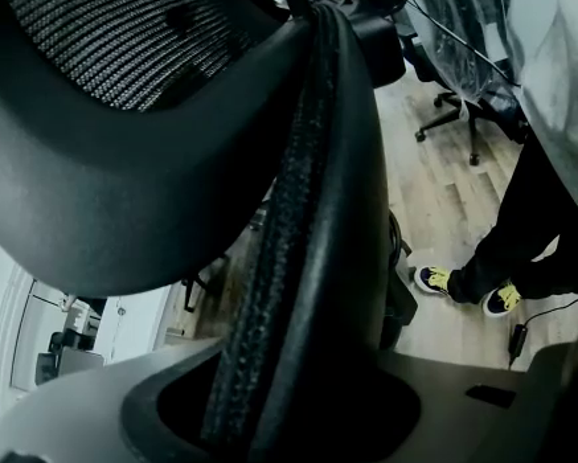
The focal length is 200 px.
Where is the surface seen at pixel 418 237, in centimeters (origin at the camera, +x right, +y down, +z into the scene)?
(64.8, 2.6, 92.2)

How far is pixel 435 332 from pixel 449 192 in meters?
0.693

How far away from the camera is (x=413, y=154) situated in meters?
1.126

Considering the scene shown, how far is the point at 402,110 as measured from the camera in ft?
4.344

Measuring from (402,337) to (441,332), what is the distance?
0.540ft

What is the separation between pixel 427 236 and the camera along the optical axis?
2.939ft

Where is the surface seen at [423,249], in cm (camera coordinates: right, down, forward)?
(65.4, 8.2, 88.4)

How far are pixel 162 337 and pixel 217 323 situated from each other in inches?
38.26

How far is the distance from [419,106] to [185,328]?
273.8 centimetres

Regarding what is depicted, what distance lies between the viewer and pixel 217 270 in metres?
1.768

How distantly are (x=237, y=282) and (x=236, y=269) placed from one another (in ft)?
0.422

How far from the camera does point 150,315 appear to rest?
1.973ft

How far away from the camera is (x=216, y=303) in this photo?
156.9cm

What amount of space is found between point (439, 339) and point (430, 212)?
60.5 centimetres

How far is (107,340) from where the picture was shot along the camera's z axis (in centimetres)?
81.4

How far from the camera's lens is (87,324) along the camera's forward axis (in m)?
1.908

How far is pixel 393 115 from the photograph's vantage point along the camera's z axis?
1353 millimetres

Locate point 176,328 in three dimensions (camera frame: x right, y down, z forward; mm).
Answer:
(-1119, 989, 1695)
